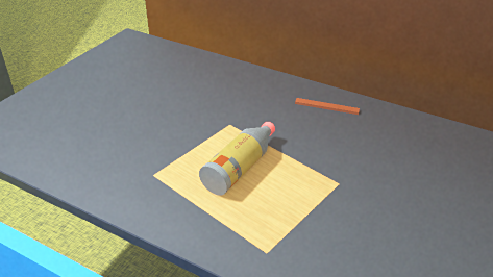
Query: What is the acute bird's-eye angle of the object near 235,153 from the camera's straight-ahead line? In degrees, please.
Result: 34
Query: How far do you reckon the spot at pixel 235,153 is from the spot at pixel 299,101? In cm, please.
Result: 32.5
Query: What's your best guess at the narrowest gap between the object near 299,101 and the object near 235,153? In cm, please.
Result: 16.2
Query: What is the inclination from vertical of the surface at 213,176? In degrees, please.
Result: 1
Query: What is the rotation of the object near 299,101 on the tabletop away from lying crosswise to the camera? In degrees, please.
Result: 17
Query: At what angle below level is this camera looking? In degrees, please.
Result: 38
